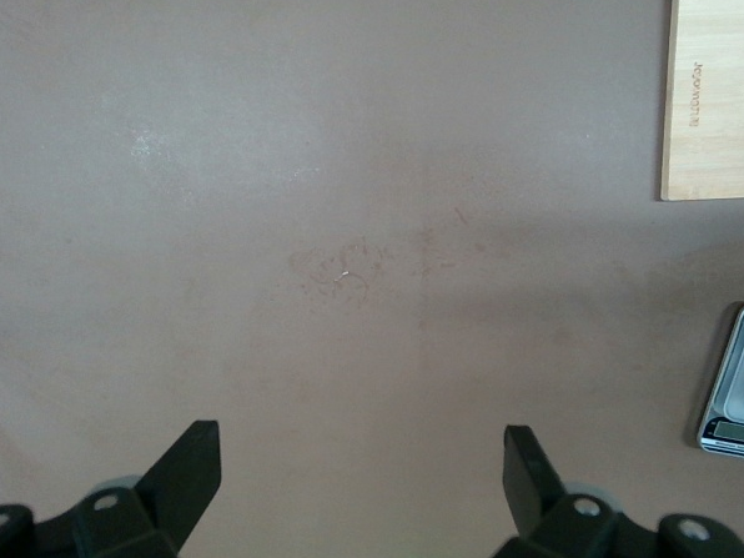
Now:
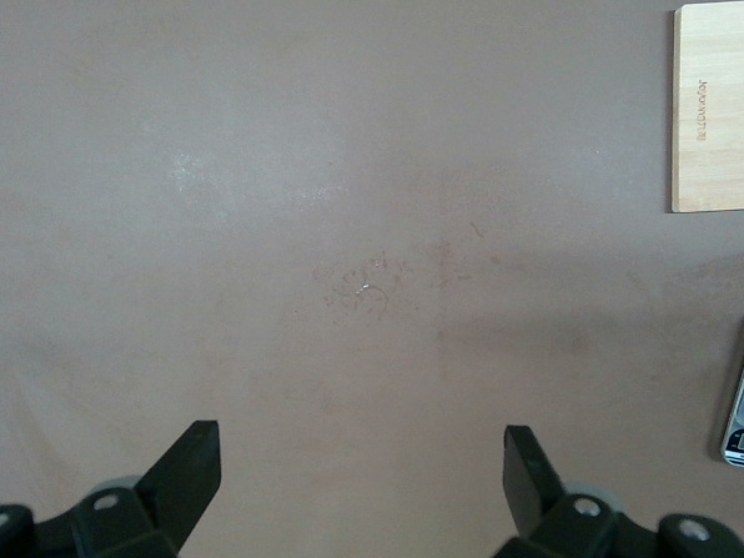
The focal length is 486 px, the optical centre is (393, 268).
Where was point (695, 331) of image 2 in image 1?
[678, 320]
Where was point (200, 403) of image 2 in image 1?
[170, 395]
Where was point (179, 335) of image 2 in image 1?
[146, 323]
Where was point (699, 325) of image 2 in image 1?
[682, 314]
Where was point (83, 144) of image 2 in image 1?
[33, 116]
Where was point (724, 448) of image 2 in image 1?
[700, 436]
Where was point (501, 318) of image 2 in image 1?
[484, 307]
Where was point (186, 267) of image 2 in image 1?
[153, 252]
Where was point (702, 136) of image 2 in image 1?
[694, 122]
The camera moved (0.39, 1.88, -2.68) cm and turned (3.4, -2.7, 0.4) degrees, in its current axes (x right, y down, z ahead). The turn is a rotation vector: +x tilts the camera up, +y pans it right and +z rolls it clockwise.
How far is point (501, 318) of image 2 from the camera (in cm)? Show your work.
Same point in image 1: (484, 307)
Lens distortion: small
Without the rotation = (484, 307) rotated by (-3.4, 2.7, -0.4) degrees = (509, 336)
Shift in y = 336 − 318 = 18 px
Pixels from centre = 336 − 268 = 68 px
Depth = (focal length × move down − pixels from centre × move ahead) ÷ shift = (486 × 1.88 − 68 × (-2.68)) ÷ 18 = (913.68 − (-182.24)) ÷ 18 = 1095.92 ÷ 18 = 60.9 cm
